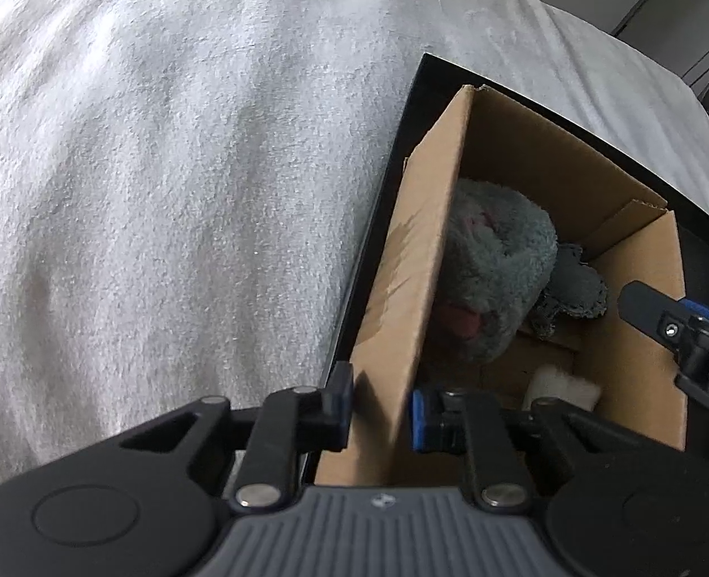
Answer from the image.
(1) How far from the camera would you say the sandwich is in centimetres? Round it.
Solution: not in frame
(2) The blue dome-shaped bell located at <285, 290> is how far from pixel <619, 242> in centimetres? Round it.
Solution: not in the image
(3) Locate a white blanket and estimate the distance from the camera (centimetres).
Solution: <161, 150>, 23 cm
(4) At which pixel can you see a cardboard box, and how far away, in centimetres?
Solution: <634, 365>, 18 cm
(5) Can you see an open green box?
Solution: no
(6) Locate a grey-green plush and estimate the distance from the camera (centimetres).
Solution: <491, 263>, 16 cm
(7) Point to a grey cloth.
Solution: <578, 289>
